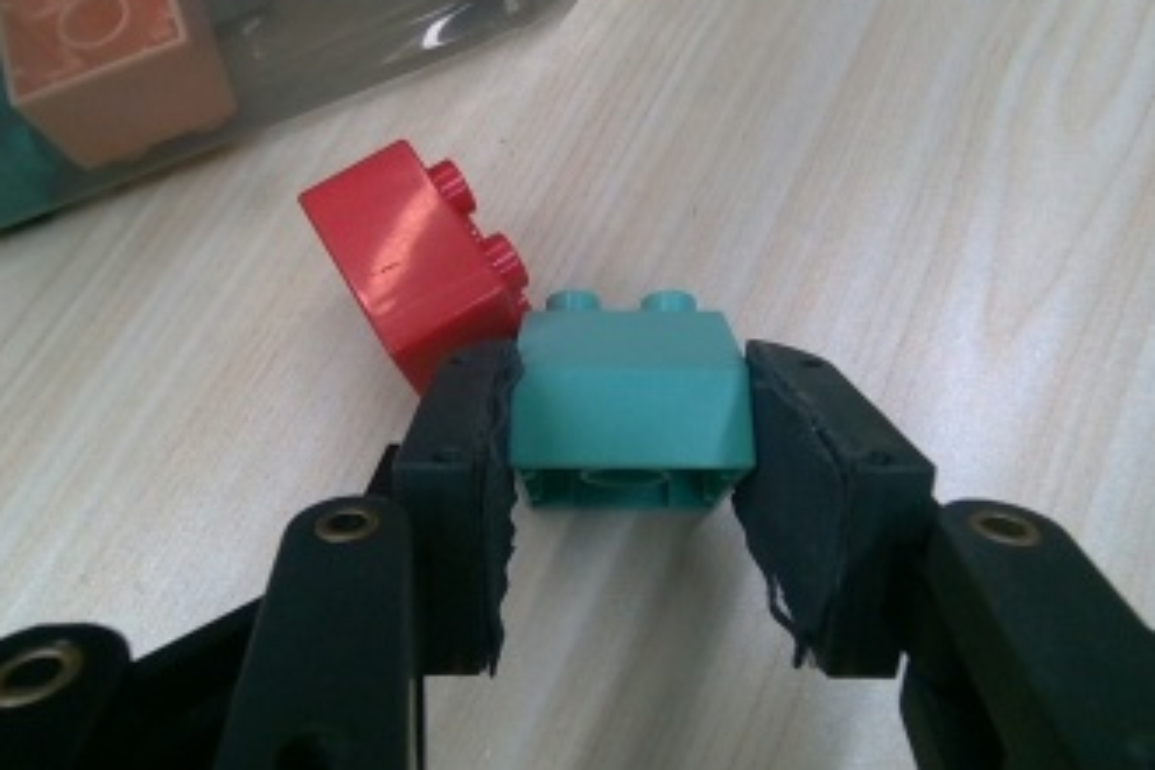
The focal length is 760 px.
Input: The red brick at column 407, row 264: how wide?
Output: about 0.8 inches
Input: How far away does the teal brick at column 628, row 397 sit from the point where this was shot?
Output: about 3.5 inches
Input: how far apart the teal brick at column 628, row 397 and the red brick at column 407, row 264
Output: about 1.5 inches
